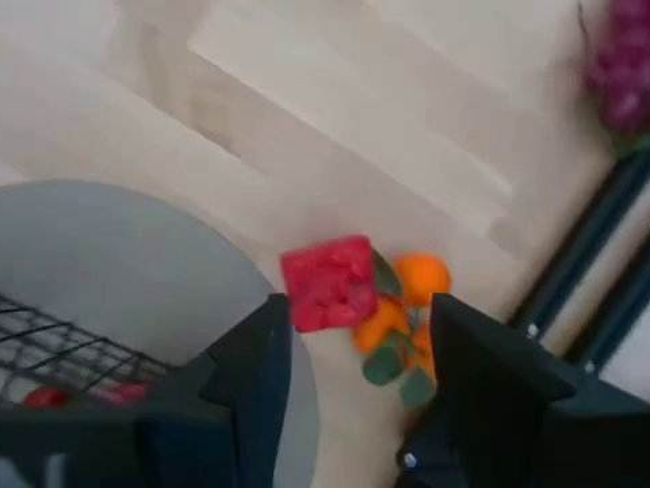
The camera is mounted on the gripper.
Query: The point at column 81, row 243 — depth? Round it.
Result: I'd estimate 32cm.
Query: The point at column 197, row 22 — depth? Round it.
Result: I'd estimate 31cm.
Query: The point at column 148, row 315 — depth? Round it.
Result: I'd estimate 33cm.
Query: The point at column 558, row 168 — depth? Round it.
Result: I'd estimate 33cm.
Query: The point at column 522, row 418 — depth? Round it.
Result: I'd estimate 7cm.
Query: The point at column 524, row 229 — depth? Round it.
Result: I'd estimate 33cm.
